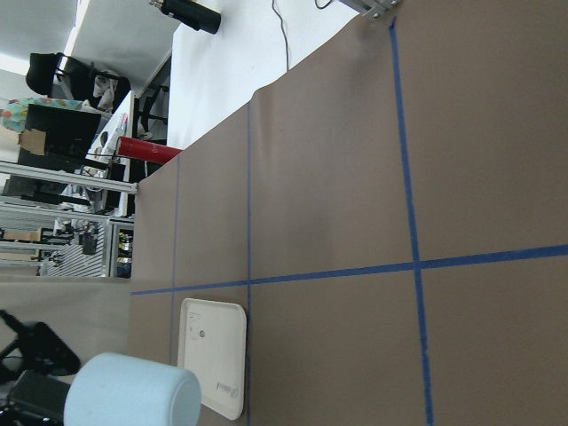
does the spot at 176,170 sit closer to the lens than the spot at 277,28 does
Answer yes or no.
no
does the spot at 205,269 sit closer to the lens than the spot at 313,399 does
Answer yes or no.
no
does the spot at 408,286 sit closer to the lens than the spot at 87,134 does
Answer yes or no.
yes
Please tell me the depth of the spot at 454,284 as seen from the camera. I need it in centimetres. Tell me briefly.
The camera is 46.7cm from the spot at 454,284.
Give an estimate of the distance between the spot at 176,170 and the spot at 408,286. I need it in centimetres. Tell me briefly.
About 88.8cm apart.
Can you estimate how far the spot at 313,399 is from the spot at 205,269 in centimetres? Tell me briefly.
They're about 45.8cm apart.
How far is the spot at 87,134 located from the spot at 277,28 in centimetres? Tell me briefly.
151.3cm
